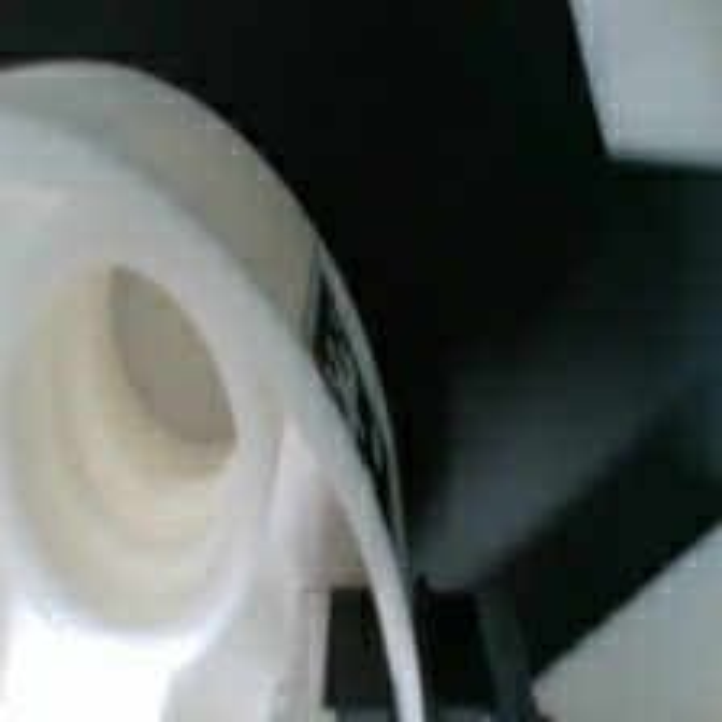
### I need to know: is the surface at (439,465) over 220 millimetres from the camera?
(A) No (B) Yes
(A) No

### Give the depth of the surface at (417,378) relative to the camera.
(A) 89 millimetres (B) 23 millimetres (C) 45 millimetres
(A) 89 millimetres

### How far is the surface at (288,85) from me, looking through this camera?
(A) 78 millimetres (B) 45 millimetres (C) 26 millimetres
(A) 78 millimetres

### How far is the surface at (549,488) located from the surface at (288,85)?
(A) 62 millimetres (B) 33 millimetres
(A) 62 millimetres

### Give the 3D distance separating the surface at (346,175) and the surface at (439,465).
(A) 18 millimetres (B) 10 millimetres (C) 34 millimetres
(C) 34 millimetres

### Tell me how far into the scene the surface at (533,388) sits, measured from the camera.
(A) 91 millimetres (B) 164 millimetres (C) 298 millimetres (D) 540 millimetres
(A) 91 millimetres

